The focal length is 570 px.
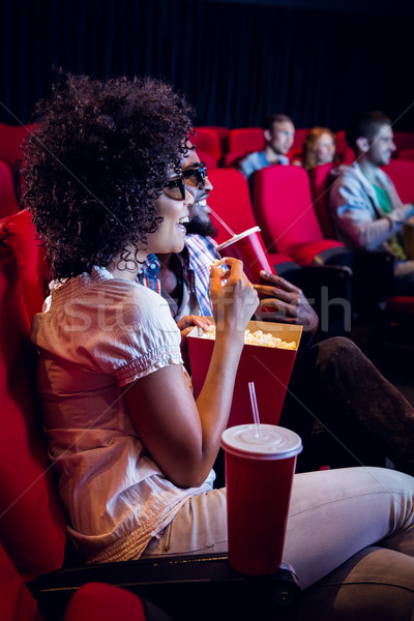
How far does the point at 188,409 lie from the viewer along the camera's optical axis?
2.92ft

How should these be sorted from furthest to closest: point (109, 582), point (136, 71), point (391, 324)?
point (136, 71) > point (391, 324) > point (109, 582)

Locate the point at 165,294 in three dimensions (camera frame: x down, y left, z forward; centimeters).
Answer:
(-4, 12, 159)

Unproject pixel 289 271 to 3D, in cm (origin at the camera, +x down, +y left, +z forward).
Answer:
(-15, -33, 227)

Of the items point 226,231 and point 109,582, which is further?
point 226,231

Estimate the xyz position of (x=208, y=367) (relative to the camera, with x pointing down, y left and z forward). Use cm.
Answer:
(11, 0, 110)

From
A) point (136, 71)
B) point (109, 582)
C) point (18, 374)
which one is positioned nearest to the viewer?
point (109, 582)

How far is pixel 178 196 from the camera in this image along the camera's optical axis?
3.62ft

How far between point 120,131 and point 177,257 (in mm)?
667

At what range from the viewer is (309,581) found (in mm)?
876

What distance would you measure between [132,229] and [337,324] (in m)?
1.79

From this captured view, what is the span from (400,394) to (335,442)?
0.21 metres

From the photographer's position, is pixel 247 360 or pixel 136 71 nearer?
pixel 247 360

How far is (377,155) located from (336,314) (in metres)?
1.19

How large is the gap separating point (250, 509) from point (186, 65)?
661 centimetres

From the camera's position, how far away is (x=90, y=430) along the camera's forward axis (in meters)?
0.92

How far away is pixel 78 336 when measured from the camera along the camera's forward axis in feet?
2.97

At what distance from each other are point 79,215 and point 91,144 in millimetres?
120

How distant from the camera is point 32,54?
5.53m

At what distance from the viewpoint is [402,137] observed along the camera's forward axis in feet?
20.5

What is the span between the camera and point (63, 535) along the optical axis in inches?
35.9

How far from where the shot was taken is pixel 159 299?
94 centimetres

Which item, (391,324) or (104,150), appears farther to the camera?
(391,324)
